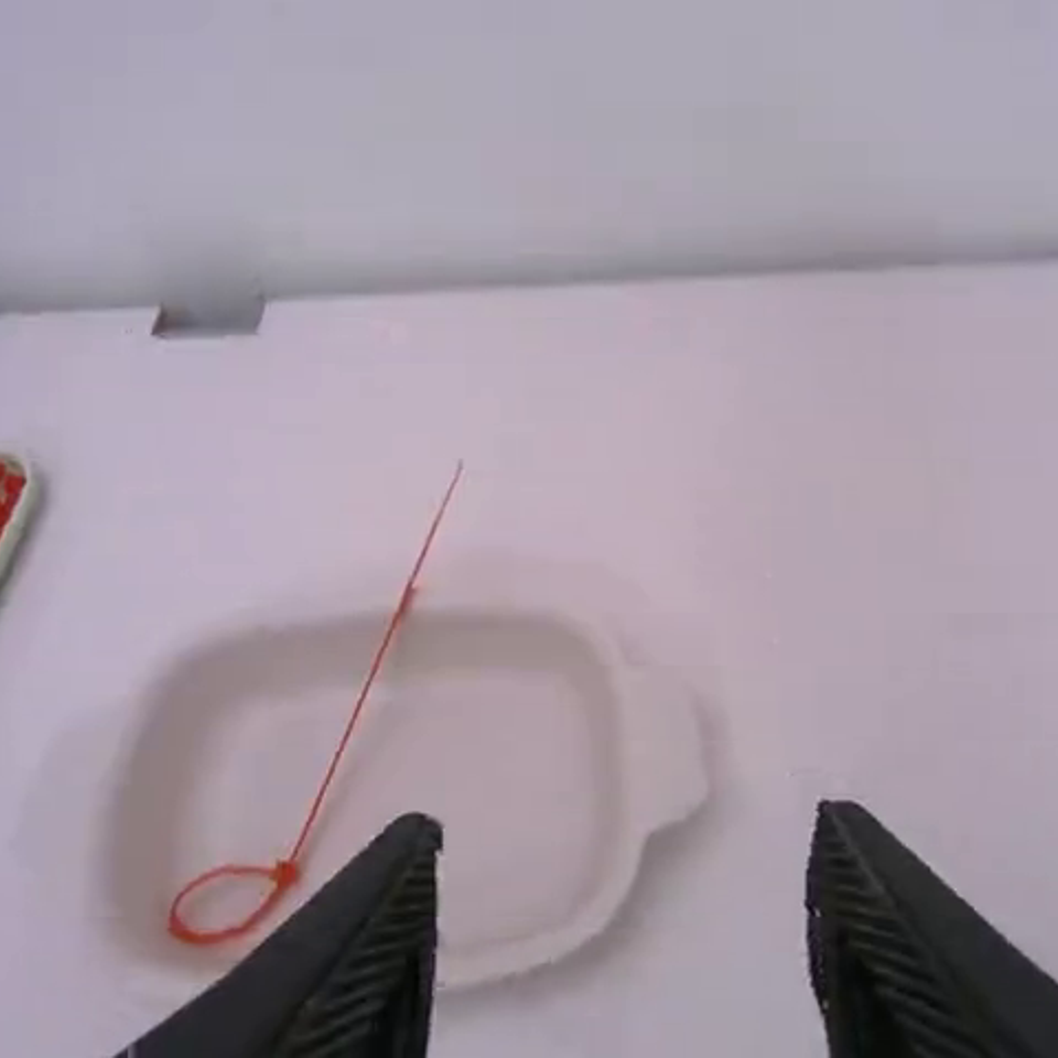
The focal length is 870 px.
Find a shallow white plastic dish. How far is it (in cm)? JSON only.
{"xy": [516, 726], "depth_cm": 35.7}
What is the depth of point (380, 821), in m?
0.336
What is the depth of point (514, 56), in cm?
44.8
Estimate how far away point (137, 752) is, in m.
0.319
